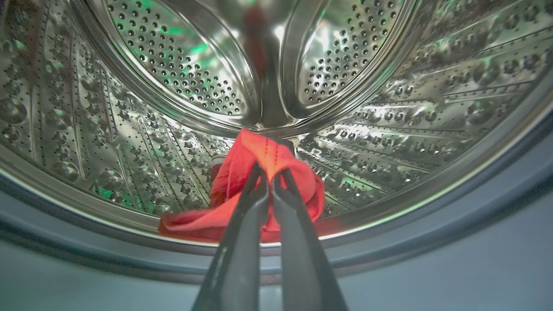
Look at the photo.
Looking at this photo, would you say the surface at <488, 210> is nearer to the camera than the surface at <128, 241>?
Yep.
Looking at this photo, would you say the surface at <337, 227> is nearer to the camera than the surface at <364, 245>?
Nope.
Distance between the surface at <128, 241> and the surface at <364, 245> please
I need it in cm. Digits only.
18.9
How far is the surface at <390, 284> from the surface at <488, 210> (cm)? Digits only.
7.8
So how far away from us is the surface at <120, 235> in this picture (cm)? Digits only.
16.2
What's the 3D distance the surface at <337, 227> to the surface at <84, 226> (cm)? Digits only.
20.3
